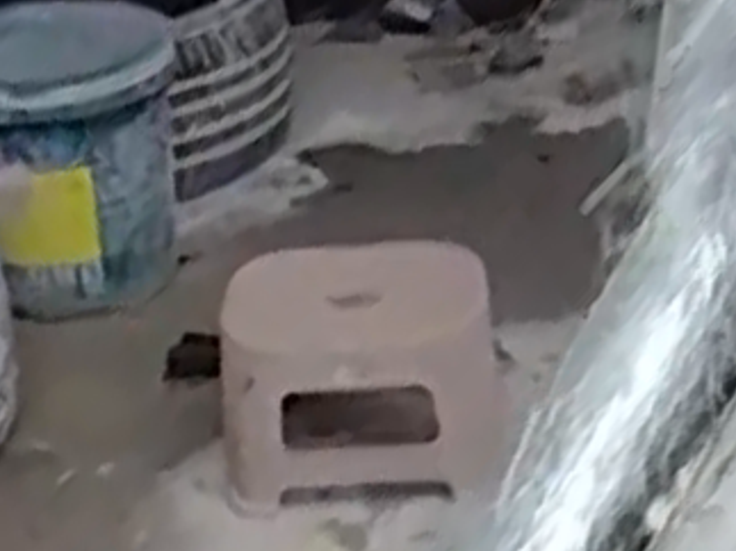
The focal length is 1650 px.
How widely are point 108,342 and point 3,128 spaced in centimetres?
27.4

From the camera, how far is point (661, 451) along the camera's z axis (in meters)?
0.71

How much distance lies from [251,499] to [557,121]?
41.69 inches

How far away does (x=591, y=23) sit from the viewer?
268.8cm

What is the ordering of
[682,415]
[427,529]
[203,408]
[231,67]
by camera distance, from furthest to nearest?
1. [231,67]
2. [203,408]
3. [427,529]
4. [682,415]

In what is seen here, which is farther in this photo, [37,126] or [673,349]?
[37,126]

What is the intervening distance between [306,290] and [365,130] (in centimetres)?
112.0

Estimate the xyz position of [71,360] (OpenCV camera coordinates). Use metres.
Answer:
(-0.337, 0.097, 1.874)

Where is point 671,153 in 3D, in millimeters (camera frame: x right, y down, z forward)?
(139, -56, 762)

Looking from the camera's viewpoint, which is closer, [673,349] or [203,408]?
[673,349]

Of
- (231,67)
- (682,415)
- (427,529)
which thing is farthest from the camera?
(231,67)

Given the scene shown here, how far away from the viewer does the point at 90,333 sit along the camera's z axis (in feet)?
6.39

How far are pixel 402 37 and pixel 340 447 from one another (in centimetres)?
138.3

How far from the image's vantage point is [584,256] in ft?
6.94

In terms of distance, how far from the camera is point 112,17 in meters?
2.01

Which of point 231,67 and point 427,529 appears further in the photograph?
point 231,67

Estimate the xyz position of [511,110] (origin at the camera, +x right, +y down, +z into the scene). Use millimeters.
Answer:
(220, -253, 2545)

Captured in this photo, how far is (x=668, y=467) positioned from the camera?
0.70m

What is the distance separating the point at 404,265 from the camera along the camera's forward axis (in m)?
1.64

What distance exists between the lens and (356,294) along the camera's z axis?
1.58 m

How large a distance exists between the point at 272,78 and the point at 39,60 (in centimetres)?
40.5

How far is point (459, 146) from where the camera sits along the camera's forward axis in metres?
2.43

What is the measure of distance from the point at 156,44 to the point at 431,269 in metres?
0.57
